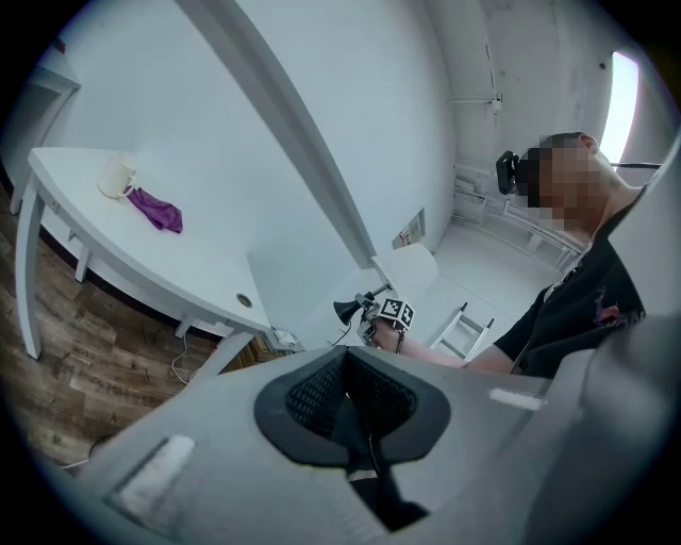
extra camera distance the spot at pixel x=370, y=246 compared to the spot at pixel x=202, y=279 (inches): 38.5
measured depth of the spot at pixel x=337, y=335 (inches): 72.6
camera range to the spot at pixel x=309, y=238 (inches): 42.2
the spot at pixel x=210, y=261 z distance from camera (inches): 18.0
